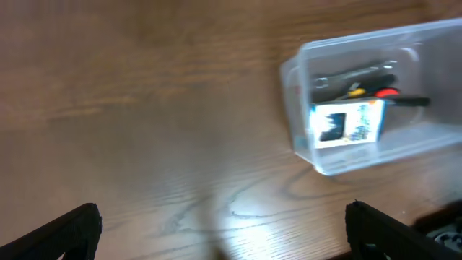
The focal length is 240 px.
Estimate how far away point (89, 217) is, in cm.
7.9
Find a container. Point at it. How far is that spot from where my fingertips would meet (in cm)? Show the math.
Where the fingertips would meet: at (230, 213), depth ~ 9.5 cm
Container: at (422, 46), depth ~ 45.1 cm
Ahead = object depth - fingertip depth = 45.1 - 9.5 = 35.6 cm
Right of the fingertips ~ 37.1 cm
Down from the fingertips ~ -19.8 cm
Straight-line distance = sqrt(ahead**2 + right**2 + down**2) = sqrt(35.6**2 + 37.1**2 + (-19.8)**2) = 55.1 cm
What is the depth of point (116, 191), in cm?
37.5
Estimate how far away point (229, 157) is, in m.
0.403
